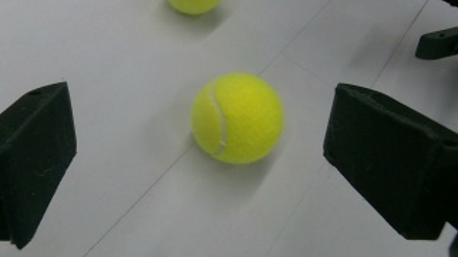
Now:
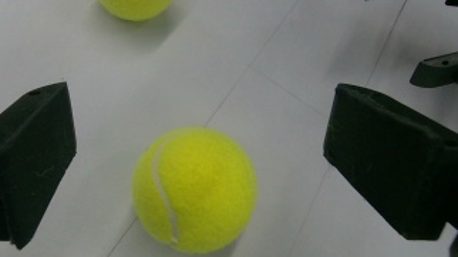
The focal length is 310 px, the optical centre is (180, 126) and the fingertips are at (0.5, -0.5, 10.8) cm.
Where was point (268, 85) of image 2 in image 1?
[295, 68]
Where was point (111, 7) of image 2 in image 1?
[176, 2]
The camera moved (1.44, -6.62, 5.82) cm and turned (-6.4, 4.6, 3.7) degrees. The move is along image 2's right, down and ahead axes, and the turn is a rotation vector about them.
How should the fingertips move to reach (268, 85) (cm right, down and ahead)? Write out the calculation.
Match in image 1: (295, 68)
Lens distortion: small
With the camera's turn undone = (295, 68) rotated by (6.4, -4.6, -3.7) degrees = (265, 27)
Shift in y = 27 - 85 = -58 px
Pixels from centre = 27 - 126 = -99 px
Depth = (focal length * move down - pixels from centre * move ahead) / shift = (310 * (-6.62) - (-99) * 5.82) / (-58) = (-2052.2 - (-576.18)) / (-58) = -1476.02 / (-58) = 25.4 cm
Right of the camera = (x - centre x) * depth / focal length = (268 - 180) * 25.4 / 310 = 7.2 cm
Down from the camera = (y - centre y) * depth / focal length = (85 - 126) * 25.4 / 310 = -3.4 cm
From the fingertips = (right, down, depth) - fingertips = (7.2, -3.4, 25.4) - (0.5, -0.5, 10.8) = (6.7, -2.9, 14.6) cm
Between the fingers? no
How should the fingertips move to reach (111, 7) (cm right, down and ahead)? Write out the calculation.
Match in image 1: (176, 2)
Lens distortion: small
With the camera's turn undone = (176, 2) rotated by (6.4, -4.6, -3.7) degrees = (140, -40)
Shift in y = -40 - 7 = -47 px
Pixels from centre = -40 - 126 = -166 px
Depth = (focal length * move down - pixels from centre * move ahead) / shift = (310 * (-6.62) - (-166) * 5.82) / (-47) = (-2052.2 - (-966.12)) / (-47) = -1086.08 / (-47) = 23.1 cm
Right of the camera = (x - centre x) * depth / focal length = (111 - 180) * 23.1 / 310 = -5.1 cm
Down from the camera = (y - centre y) * depth / focal length = (7 - 126) * 23.1 / 310 = -8.9 cm
From the fingertips = (right, down, depth) - fingertips = (-5.1, -8.9, 23.1) - (0.5, -0.5, 10.8) = (-5.6, -8.4, 12.3) cm
Between the fingers? no
